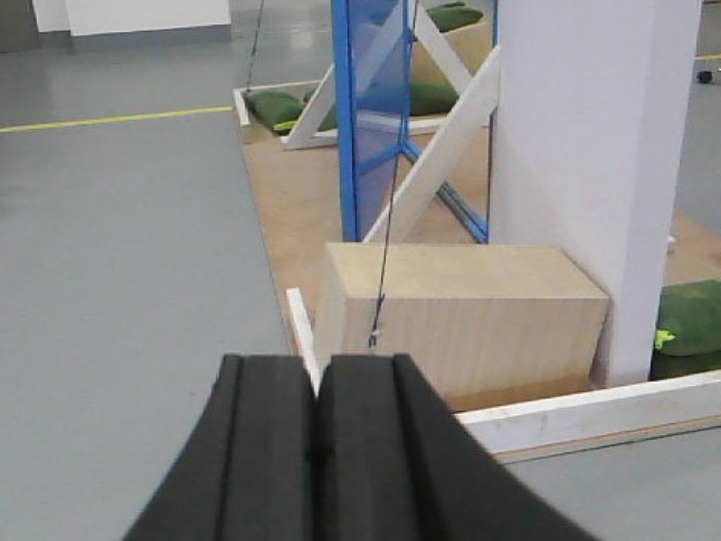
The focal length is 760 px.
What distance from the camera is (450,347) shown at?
1415mm

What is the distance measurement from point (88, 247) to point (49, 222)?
26.6cm

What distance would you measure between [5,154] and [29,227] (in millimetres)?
818

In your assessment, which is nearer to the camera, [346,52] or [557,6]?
[557,6]

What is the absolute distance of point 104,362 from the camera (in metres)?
1.77

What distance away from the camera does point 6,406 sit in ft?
5.38

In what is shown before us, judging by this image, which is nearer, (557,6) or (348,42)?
(557,6)

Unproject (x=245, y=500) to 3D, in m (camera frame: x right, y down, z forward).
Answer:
(-0.014, 0.027, 0.094)

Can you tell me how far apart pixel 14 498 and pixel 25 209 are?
1416 mm

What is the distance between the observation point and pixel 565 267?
60.39 inches

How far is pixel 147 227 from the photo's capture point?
2397 mm

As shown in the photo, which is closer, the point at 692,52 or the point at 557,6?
the point at 692,52

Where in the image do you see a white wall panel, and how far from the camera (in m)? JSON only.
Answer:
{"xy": [599, 95], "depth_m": 1.372}

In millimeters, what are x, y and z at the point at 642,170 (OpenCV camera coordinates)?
(470, -168, 1305)

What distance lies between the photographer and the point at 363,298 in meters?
1.33

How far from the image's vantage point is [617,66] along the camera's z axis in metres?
1.30

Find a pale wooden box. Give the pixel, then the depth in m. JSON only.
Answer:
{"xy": [461, 311], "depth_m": 1.385}

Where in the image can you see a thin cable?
(392, 172)

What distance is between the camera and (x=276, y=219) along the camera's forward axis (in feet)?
7.83

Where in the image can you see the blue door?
[374,51]

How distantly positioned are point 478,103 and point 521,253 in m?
0.44
